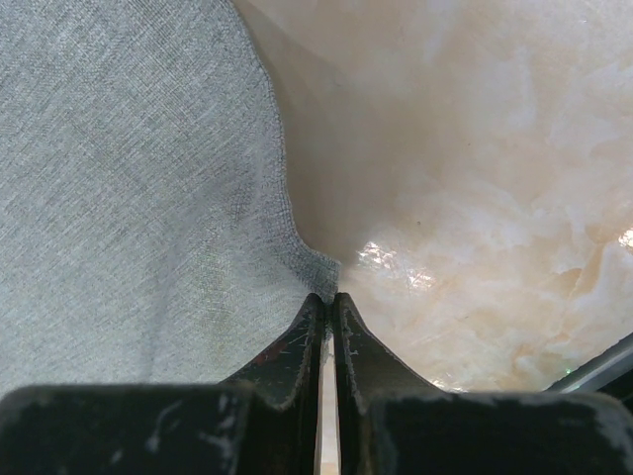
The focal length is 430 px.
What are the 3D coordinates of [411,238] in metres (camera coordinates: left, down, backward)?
(-0.034, 0.001, -0.151)

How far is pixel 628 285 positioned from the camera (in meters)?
0.14

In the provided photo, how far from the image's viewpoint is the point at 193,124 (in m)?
0.14

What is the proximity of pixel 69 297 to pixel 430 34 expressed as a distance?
7.53 inches

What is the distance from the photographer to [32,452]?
31mm

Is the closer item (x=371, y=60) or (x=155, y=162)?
(x=371, y=60)

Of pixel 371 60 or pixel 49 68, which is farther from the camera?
pixel 49 68

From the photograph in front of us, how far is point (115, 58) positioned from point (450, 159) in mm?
108

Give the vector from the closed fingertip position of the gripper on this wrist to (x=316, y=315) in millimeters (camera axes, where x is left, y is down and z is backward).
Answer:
(5, 0, 31)

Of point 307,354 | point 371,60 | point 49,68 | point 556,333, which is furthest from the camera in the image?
point 556,333

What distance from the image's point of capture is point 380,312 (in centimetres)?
17.4

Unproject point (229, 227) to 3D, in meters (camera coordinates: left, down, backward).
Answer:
(0.032, -0.004, -0.162)

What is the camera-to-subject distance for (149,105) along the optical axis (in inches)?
5.55

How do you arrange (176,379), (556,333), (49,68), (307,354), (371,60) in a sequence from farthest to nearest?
(176,379) → (556,333) → (49,68) → (371,60) → (307,354)

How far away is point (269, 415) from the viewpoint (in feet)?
0.14

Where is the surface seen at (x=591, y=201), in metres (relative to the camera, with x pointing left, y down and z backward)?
(-0.087, -0.011, -0.129)

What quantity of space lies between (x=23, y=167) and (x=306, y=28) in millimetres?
122

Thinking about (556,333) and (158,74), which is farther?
(556,333)

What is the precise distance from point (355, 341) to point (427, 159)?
66 mm

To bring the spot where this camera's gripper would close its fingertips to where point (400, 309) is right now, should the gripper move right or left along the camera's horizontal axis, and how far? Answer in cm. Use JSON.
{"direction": "right", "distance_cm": 2.9}

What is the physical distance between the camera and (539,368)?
0.574 feet

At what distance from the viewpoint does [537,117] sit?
11.9 cm

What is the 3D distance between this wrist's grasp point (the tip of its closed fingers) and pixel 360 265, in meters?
0.02

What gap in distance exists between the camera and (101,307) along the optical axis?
0.675ft

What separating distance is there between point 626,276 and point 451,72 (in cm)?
9.6

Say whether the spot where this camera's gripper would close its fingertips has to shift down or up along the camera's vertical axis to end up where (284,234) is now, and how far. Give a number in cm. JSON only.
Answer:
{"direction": "up", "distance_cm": 2.3}

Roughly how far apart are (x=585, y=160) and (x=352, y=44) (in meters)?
0.08
